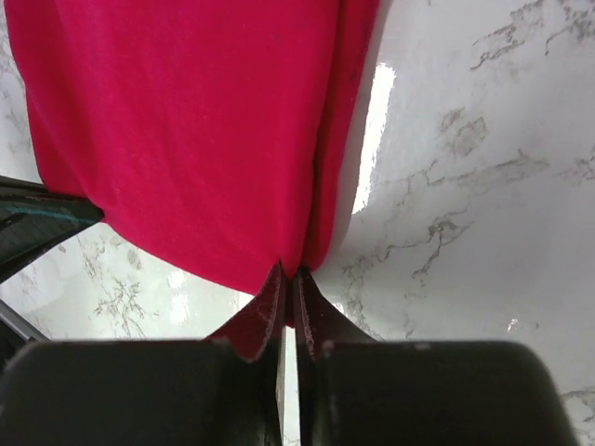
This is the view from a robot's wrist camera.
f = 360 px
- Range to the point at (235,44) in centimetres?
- 12.3 centimetres
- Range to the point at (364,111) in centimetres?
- 11.5 centimetres
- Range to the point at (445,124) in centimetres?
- 10.4 centimetres
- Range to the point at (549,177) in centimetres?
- 9.5 centimetres
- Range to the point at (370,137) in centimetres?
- 11.7 centimetres
